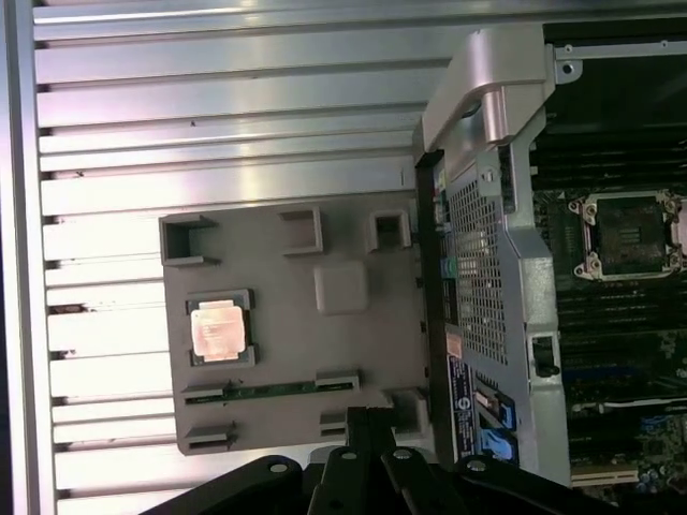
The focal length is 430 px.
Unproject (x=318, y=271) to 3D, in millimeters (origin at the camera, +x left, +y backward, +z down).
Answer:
(13, -233, 4)

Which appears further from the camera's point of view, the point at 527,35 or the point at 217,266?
the point at 217,266

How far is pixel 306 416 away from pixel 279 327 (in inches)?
3.15

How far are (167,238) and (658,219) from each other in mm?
411

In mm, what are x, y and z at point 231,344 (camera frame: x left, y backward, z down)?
(91, -351, 67)

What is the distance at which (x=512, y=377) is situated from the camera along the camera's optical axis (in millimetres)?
227

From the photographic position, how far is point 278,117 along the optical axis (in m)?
0.382

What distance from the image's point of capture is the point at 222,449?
33.9 cm

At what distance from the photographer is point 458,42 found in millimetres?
388

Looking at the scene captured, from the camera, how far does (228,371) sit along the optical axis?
0.364m

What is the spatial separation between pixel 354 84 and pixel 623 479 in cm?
41.1

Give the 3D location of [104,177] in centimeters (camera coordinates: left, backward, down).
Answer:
(21.1, -37.6, -7.7)

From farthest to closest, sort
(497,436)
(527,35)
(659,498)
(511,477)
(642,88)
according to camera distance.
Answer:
(659,498) > (642,88) > (497,436) > (527,35) > (511,477)

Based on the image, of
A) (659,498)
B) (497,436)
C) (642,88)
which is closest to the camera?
(497,436)

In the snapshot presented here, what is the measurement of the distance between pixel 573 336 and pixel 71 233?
0.446 meters

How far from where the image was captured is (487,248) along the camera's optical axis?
0.252m

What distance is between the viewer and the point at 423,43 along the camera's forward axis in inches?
15.23

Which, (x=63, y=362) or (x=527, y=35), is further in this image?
(x=63, y=362)

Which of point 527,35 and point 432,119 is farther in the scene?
point 432,119

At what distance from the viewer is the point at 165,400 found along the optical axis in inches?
14.51

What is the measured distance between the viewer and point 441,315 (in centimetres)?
35.9

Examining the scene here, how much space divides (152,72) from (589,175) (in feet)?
1.303

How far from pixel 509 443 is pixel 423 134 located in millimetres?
222
